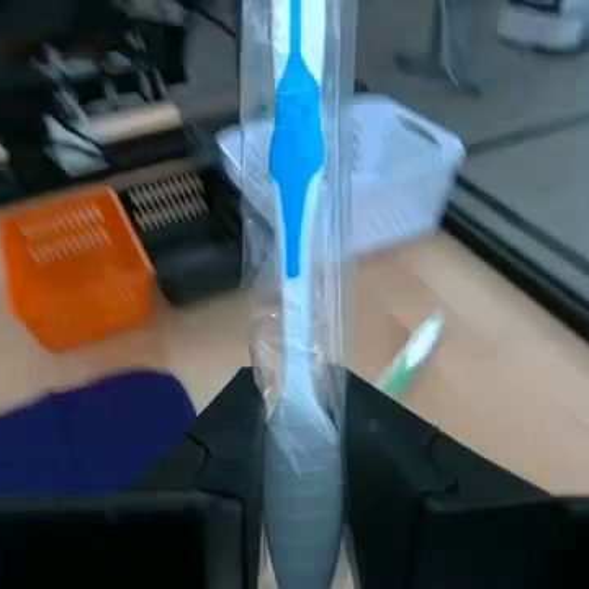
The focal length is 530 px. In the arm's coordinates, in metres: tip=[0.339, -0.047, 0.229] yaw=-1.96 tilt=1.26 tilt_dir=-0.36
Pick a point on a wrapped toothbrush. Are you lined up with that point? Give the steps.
Wrapped toothbrush: pixel (288, 213)
Going straight down, the gripper lands at: (289, 387)
Error right in the picture ~ 0.003 m
Error up in the picture ~ 0.012 m
Picture right, in the arm's axes = (cos(yaw), sin(yaw)) = (cos(-1.96), sin(-1.96)) = (-0.379, -0.925)
Picture up, in the arm's axes = (-sin(yaw), cos(yaw)) = (0.925, -0.379)
Move = error right * picture right + error up * picture up = 0.003 * (-0.379, -0.925) + 0.012 * (0.925, -0.379) = (0.010, -0.007) m
Goal = tip + move = (0.339, -0.047) + (0.010, -0.007) = (0.349, -0.054) m
Distance to move = sqrt(0.010**2 + (-0.007)**2) = 0.012 m
Lined up (within 0.02 m)? 0.012 < 0.02, so yes
